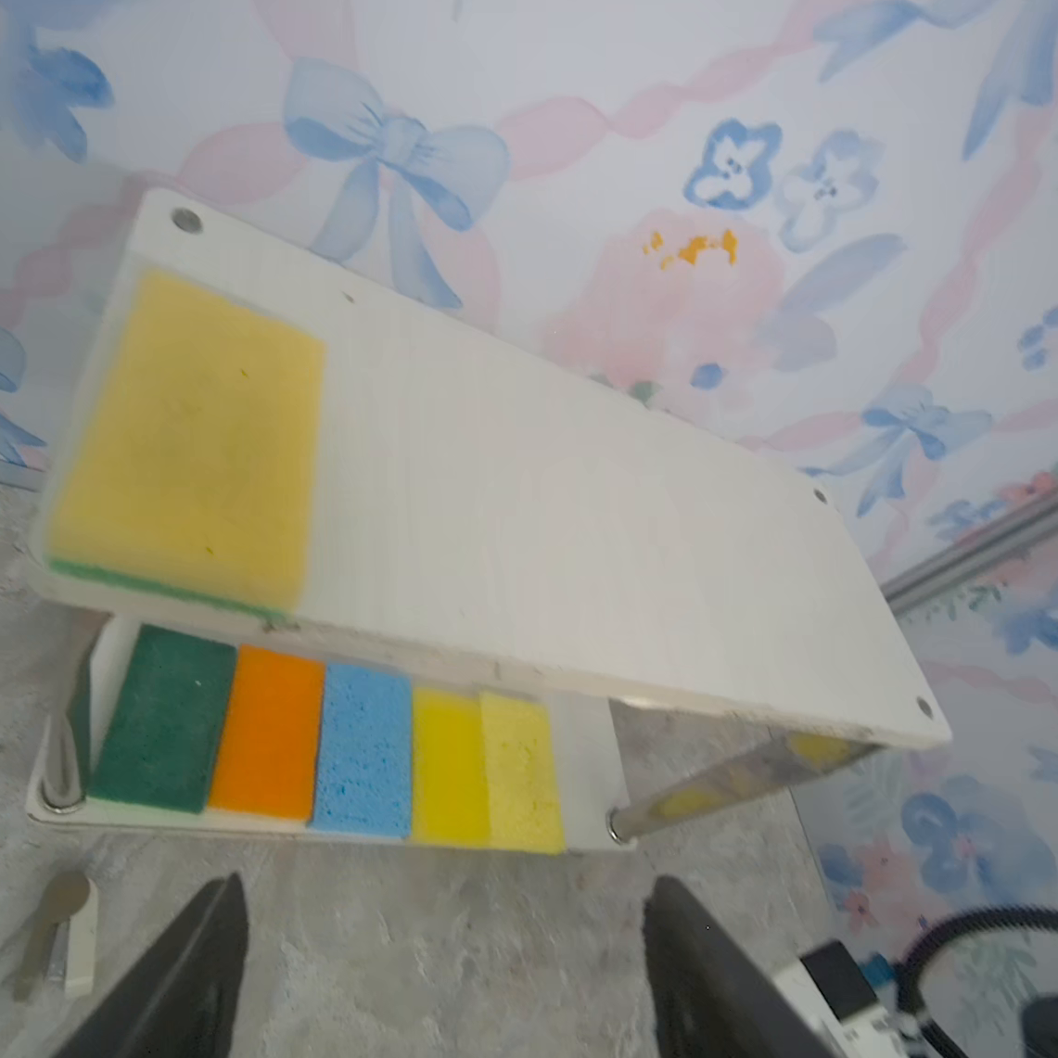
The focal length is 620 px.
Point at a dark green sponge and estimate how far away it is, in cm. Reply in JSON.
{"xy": [163, 737], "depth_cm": 41.9}
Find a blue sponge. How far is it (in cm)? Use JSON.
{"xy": [367, 703], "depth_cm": 50.9}
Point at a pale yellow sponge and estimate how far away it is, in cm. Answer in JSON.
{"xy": [516, 721], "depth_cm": 57.0}
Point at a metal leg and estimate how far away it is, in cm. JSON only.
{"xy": [794, 757], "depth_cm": 44.9}
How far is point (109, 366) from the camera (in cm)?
21.5
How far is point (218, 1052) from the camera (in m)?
0.08
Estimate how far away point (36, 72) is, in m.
0.36
